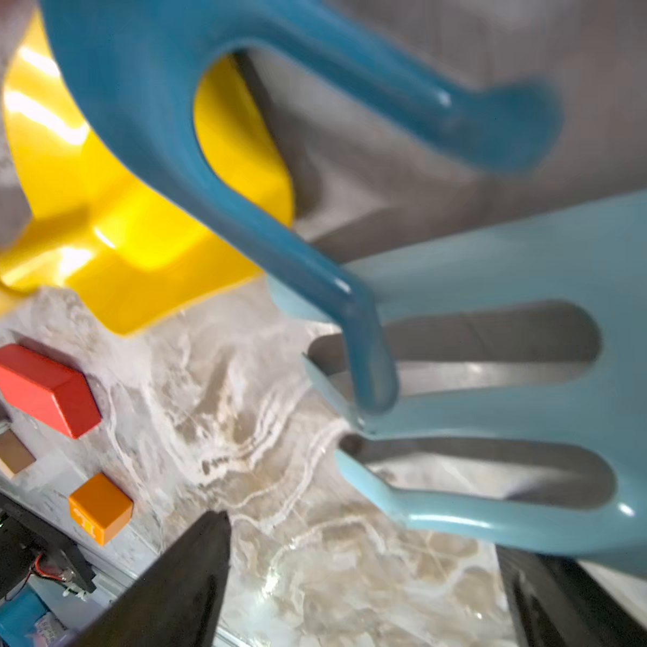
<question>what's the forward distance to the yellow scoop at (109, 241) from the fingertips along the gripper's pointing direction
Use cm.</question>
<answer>4.2</answer>
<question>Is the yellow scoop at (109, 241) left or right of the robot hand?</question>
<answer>left</answer>
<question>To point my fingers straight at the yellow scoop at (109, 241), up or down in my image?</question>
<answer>up</answer>
